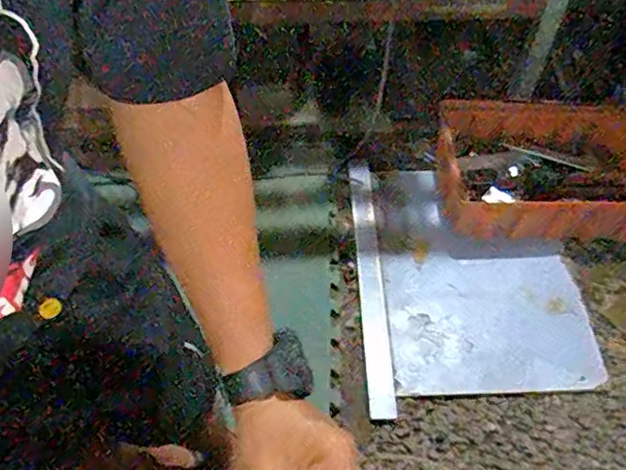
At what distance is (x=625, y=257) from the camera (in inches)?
55.58

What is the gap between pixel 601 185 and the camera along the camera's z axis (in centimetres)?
149.2

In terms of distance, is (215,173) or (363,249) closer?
(215,173)

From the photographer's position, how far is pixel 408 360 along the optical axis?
1289 millimetres

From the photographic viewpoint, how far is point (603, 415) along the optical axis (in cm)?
122.0

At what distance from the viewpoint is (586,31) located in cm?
126.2

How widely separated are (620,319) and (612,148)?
43.2cm

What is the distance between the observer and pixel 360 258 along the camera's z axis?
1438 mm

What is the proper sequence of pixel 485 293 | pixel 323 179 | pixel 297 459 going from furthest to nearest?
pixel 323 179
pixel 485 293
pixel 297 459

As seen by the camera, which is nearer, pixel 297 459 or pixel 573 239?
pixel 297 459

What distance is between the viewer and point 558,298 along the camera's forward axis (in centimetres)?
137.3

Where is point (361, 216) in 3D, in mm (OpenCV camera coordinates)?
(133, -51, 1520)

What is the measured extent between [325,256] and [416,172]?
0.379m

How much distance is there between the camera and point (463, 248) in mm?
1477

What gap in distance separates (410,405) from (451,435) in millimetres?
105

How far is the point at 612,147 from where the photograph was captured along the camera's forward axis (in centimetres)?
141.1

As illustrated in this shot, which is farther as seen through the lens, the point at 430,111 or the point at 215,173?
the point at 430,111

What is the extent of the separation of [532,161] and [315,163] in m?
0.600

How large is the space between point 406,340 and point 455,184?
48.6cm

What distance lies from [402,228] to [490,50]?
1.706 feet

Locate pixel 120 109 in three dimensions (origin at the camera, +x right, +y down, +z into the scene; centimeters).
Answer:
(-12.8, -8.3, 36.9)

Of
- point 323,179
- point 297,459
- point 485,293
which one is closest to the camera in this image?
point 297,459

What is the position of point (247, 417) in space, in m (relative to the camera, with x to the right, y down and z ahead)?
(-0.049, 0.136, 0.413)
